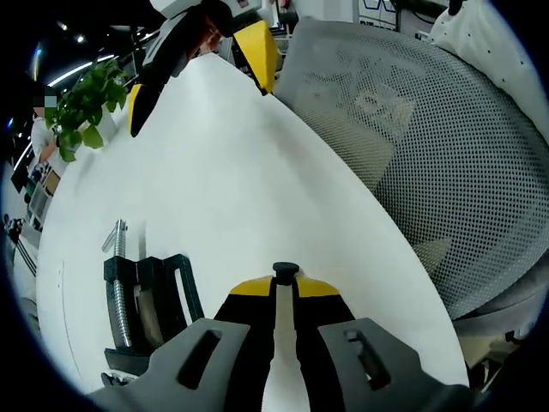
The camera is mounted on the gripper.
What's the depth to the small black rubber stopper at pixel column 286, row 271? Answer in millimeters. It's about 121 millimeters away.
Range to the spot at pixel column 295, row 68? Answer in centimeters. Somewhere near 24.3 centimeters.
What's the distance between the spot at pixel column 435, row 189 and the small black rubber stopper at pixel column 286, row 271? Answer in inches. They're about 6.2 inches apart.
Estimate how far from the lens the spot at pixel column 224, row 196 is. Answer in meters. Roughly 0.183 meters from the viewpoint.
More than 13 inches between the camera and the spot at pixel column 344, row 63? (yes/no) No
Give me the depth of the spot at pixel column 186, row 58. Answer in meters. Approximately 0.129 meters.
